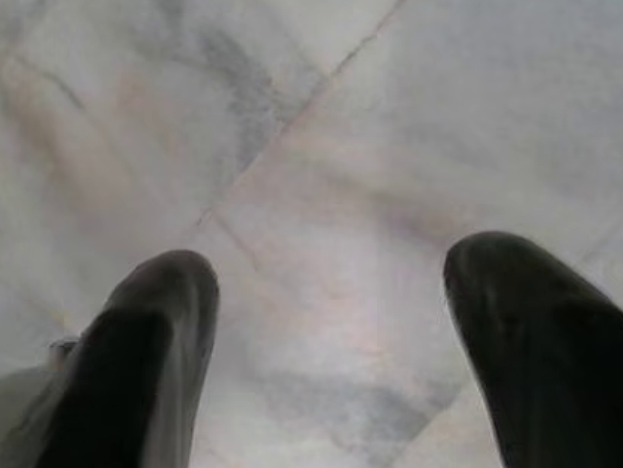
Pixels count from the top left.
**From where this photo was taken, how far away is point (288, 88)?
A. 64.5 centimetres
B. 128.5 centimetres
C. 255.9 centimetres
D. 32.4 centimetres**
A

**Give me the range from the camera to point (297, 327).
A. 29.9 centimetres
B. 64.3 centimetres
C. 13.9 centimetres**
B

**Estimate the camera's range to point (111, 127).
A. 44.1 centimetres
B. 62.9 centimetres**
B

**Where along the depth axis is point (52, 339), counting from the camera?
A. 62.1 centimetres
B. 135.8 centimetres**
A

